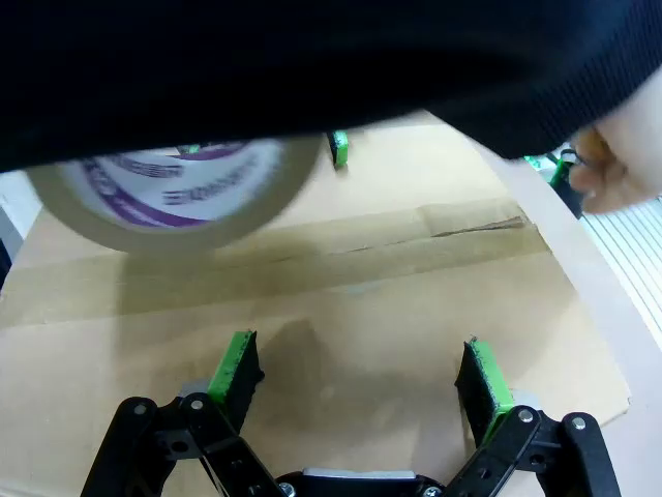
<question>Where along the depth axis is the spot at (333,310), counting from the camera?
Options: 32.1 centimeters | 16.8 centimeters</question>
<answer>16.8 centimeters</answer>
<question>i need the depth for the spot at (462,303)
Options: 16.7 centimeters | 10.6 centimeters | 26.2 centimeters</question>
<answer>16.7 centimeters</answer>
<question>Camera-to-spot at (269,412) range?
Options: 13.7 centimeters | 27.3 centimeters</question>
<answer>13.7 centimeters</answer>
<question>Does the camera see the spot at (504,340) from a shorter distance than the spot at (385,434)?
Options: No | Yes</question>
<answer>No</answer>
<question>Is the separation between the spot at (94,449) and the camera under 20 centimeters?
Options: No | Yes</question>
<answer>Yes</answer>
